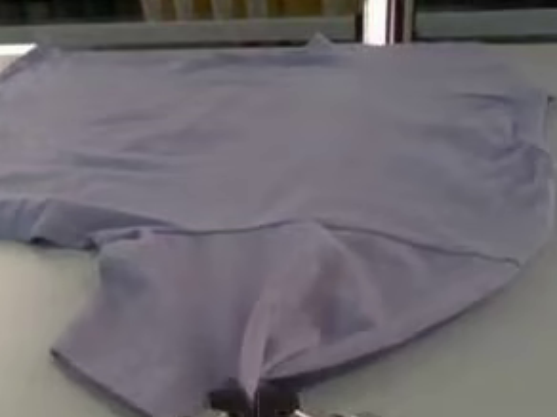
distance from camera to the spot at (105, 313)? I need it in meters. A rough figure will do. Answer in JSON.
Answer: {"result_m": 0.27}
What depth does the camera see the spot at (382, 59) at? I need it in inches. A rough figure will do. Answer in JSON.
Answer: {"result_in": 24}
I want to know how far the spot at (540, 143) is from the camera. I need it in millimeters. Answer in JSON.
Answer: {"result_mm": 415}
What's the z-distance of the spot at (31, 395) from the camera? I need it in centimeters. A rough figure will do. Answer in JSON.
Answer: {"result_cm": 24}
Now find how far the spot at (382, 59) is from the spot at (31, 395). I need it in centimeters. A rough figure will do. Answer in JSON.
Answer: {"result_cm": 47}
